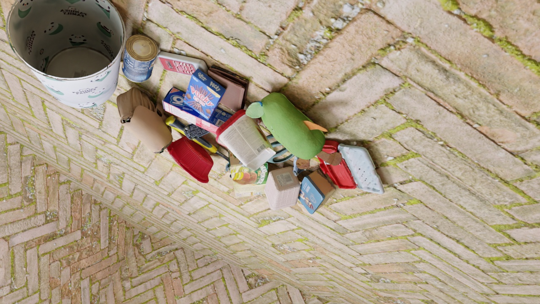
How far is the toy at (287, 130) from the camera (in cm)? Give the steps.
Edges: (266, 95), (336, 164)
True size: about 23.6 cm
Size in the image = sqrt((336 - 266)^2 + (164 - 95)^2) = 98 px
Focal length: about 390 px
Distance = focal length * true size / size in the image = 390 * 23.6 / 98 = 93.9 cm
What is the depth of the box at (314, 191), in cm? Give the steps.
Edges: (300, 202), (327, 178)
True size: about 10.8 cm
Size in the image = sqrt((327 - 300)^2 + (202 - 178)^2) = 36 px
Distance = focal length * true size / size in the image = 390 * 10.8 / 36 = 117.0 cm
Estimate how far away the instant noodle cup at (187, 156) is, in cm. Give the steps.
Edges: (167, 147), (208, 181)
True size: about 17.7 cm
Size in the image = sqrt((208 - 167)^2 + (181 - 147)^2) = 53 px
Distance = focal length * true size / size in the image = 390 * 17.7 / 53 = 130.2 cm
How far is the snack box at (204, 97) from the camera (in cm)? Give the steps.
Edges: (189, 82), (218, 103)
True size: about 9.2 cm
Size in the image = sqrt((218 - 189)^2 + (103 - 82)^2) = 36 px
Distance = focal length * true size / size in the image = 390 * 9.2 / 36 = 99.7 cm
